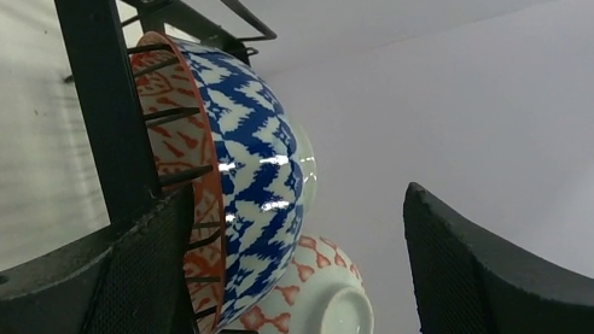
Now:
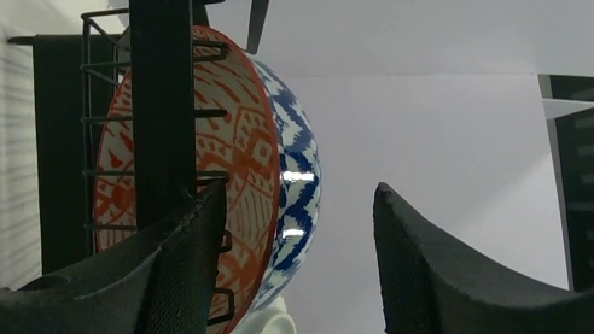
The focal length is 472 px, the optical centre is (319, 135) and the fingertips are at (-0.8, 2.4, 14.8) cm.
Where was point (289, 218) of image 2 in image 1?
[243, 203]
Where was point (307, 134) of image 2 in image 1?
[262, 114]
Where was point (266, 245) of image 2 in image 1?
[221, 234]
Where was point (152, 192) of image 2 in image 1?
[122, 198]
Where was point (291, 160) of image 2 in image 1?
[235, 145]
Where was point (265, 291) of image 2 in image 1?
[241, 277]
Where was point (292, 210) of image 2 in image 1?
[246, 194]
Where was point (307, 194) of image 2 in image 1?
[266, 175]
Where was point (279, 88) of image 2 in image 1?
[224, 74]
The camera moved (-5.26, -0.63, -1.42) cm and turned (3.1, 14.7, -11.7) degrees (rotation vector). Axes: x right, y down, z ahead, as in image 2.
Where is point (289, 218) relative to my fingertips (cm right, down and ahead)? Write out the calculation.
Match in image 1: (243, 203)
Lens distortion: small
With the camera's turn undone = (243, 203) rotated by (-3.1, -14.7, 11.7) degrees = (93, 204)
Shift in x = 93 - 289 = -196 px
Pixels from centre = 93 - 319 = -226 px
Depth = (focal length × move right - pixels from centre × move ahead) / shift = (472 × (-5.26) - (-226) × (-1.42)) / (-196) = (-2482.72 - 320.92) / (-196) = -2803.64 / (-196) = 14.3 cm
Right of the camera = (x - centre x) × depth / focal length = (289 - 319) × 14.3 / 472 = -0.9 cm
Down from the camera = (y - centre y) × depth / focal length = (218 - 135) × 14.3 / 472 = 2.5 cm
From the fingertips = (right, down, depth) - fingertips = (-0.9, 2.5, 14.3) - (-0.8, 2.4, 14.8) = (-0.1, 0.1, -0.5) cm
Would closing now pinch that exact spot? yes
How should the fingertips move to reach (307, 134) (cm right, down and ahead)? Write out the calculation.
Match in image 1: (262, 114)
Lens distortion: small
With the camera's turn undone = (262, 114) rotated by (-3.1, -14.7, 11.7) degrees = (137, 114)
Shift in x = 137 - 307 = -170 px
Pixels from centre = 137 - 319 = -182 px
Depth = (focal length × move right - pixels from centre × move ahead) / shift = (472 × (-5.26) - (-182) × (-1.42)) / (-170) = (-2482.72 - 258.44) / (-170) = -2741.16 / (-170) = 16.1 cm
Right of the camera = (x - centre x) × depth / focal length = (307 - 319) × 16.1 / 472 = -0.4 cm
Down from the camera = (y - centre y) × depth / focal length = (134 - 135) × 16.1 / 472 = 0.0 cm
From the fingertips = (right, down, depth) - fingertips = (-0.4, 0.0, 16.1) - (-0.8, 2.4, 14.8) = (0.4, -2.4, 1.3) cm
Would closing now pinch that exact spot? no
